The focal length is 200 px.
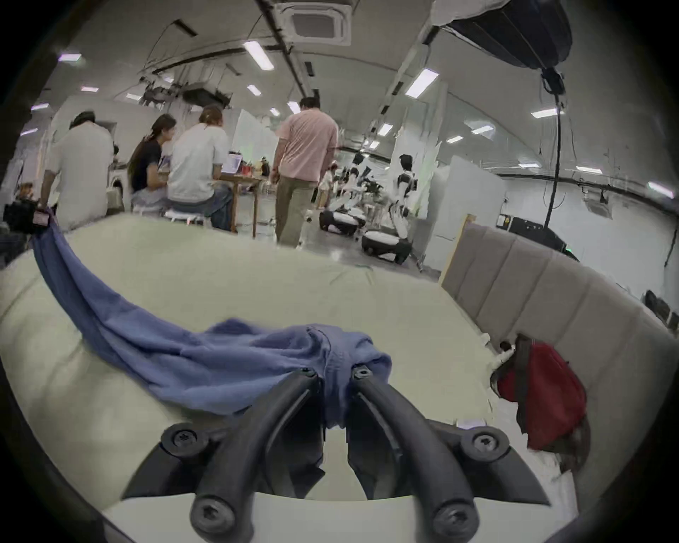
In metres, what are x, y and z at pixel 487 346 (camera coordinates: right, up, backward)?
(0.446, -0.225, -0.472)

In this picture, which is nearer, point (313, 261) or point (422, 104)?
point (313, 261)

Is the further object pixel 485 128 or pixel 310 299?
pixel 485 128

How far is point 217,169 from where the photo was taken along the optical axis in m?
1.115

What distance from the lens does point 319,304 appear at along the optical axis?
1.681 feet

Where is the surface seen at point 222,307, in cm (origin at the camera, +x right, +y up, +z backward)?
(-25.7, -7.8, -39.3)

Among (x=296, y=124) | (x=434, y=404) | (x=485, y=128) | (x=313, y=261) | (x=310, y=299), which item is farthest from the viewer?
(x=485, y=128)

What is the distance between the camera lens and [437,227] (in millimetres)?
2616

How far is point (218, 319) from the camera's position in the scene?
0.355 meters

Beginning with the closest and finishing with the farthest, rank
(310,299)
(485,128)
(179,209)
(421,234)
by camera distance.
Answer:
(310,299) → (179,209) → (421,234) → (485,128)

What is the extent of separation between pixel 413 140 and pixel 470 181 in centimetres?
333.0

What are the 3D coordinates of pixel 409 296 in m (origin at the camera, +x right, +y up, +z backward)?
(0.254, -0.088, -0.694)

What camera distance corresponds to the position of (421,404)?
285 millimetres

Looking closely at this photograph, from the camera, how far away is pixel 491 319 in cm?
51.3

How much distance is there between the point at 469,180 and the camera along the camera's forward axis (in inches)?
89.28

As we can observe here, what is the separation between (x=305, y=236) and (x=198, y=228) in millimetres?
2059

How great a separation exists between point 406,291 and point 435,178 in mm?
2773

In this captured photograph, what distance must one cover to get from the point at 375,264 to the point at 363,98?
6.317 meters

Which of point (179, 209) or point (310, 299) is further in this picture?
point (179, 209)

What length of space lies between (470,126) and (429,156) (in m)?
4.395

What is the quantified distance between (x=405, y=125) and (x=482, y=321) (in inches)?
233.70

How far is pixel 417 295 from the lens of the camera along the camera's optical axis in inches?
27.99

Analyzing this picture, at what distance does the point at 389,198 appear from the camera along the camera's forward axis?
2484 mm
